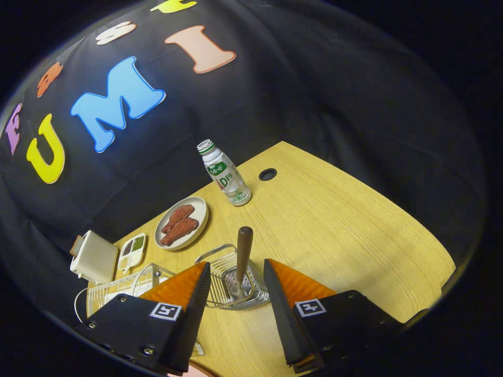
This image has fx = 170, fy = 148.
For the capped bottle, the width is 5.8 centimetres.
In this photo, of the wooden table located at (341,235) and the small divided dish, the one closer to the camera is the wooden table.
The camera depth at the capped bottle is 37.1 centimetres.
